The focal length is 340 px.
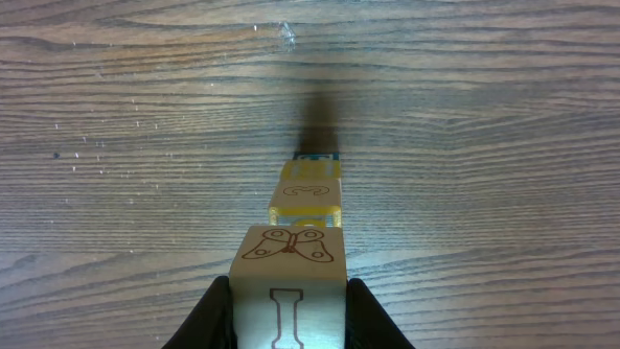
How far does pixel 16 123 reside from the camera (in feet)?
0.75

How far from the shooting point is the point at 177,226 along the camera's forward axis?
0.24 metres

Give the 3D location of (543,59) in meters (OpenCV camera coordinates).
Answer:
(0.133, -0.066, 0.195)

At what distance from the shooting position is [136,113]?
0.721 feet

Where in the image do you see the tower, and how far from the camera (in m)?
[306, 198], 0.144 m

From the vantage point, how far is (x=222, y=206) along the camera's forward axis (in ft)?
0.78

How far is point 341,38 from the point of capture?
0.650 feet

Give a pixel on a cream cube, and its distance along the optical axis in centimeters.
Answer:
[289,256], 9.0 centimeters

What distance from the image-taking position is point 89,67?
0.21 m

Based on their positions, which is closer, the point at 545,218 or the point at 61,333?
the point at 545,218

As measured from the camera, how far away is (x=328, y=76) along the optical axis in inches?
8.09

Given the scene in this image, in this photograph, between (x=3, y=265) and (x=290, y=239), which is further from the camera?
(x=3, y=265)

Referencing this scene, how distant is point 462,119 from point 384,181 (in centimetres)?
6.0

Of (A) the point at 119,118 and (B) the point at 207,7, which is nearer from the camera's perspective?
(B) the point at 207,7

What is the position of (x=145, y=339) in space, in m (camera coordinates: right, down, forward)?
(-0.138, 0.138, 0.281)

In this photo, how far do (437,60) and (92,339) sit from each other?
0.34 meters

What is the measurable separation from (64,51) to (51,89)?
1.09 inches

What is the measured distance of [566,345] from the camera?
0.25 m

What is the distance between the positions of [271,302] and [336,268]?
0.02 metres
